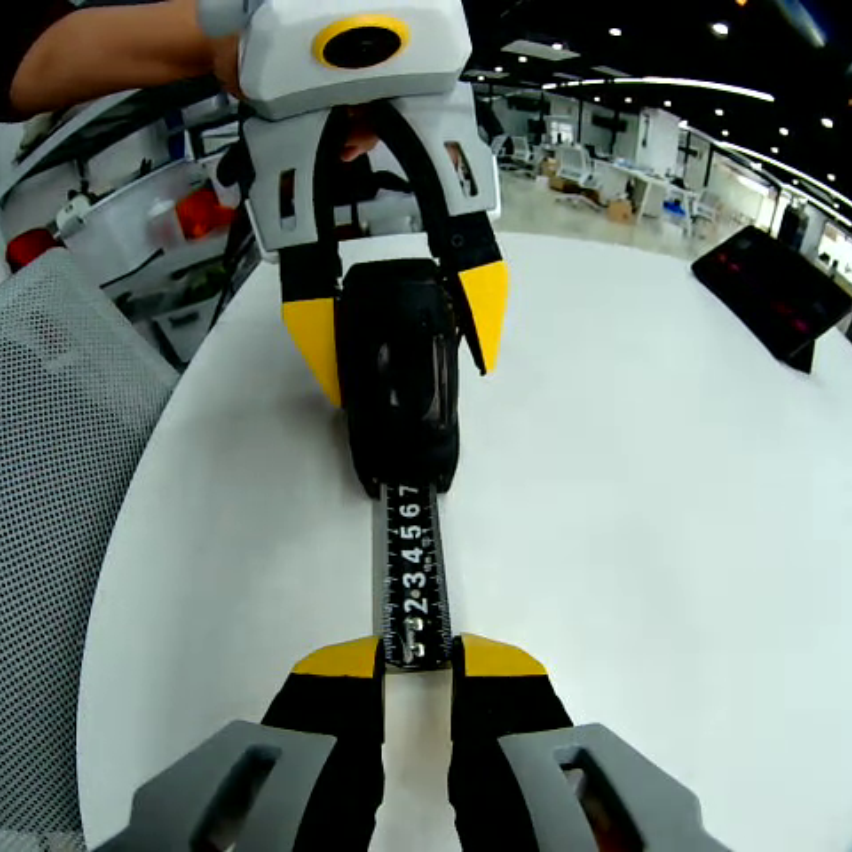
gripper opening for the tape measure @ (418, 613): 2.2 centimetres.
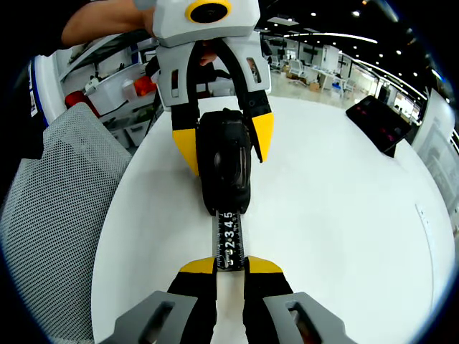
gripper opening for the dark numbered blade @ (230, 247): 2.1 centimetres.
